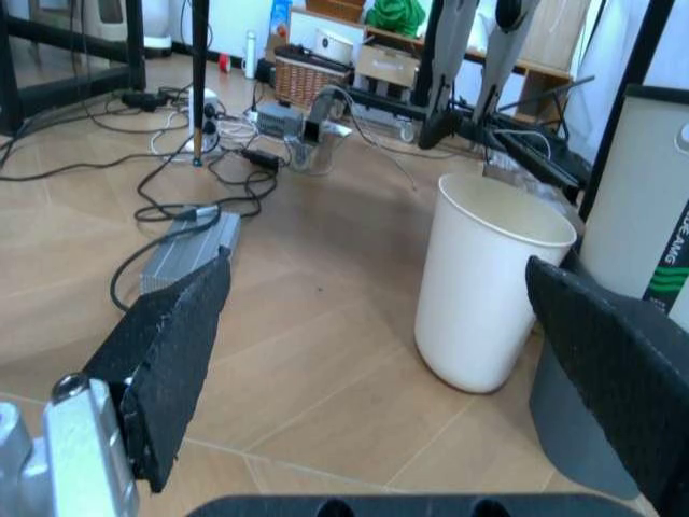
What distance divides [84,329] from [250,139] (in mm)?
988

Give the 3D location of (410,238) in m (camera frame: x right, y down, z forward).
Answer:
(0.207, -0.045, 1.058)

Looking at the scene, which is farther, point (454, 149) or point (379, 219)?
point (454, 149)

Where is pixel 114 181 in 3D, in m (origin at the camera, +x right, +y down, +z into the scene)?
(-0.638, -0.160, 0.963)

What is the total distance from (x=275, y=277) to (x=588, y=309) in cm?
72.8

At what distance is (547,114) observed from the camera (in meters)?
2.263

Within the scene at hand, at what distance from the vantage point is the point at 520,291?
0.526 meters

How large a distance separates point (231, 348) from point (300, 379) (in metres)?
0.130

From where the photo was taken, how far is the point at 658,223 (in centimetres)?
40.9

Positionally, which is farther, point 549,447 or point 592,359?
point 549,447

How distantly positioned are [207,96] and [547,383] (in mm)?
1141

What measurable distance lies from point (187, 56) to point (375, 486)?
2.744 m

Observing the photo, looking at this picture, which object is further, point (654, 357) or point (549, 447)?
point (549, 447)

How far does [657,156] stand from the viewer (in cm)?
40.5

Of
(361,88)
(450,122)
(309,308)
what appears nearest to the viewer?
(309,308)

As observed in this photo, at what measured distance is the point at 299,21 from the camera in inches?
85.79

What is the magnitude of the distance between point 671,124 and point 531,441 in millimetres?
395

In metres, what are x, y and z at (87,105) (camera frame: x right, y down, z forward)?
(-1.014, -0.455, 1.366)

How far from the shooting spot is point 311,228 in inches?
38.75

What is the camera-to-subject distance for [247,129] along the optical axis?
5.054 feet

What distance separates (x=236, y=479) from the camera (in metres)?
0.448

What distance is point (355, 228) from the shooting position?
1037 mm

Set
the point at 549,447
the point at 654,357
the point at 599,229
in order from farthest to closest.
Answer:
the point at 549,447 → the point at 599,229 → the point at 654,357
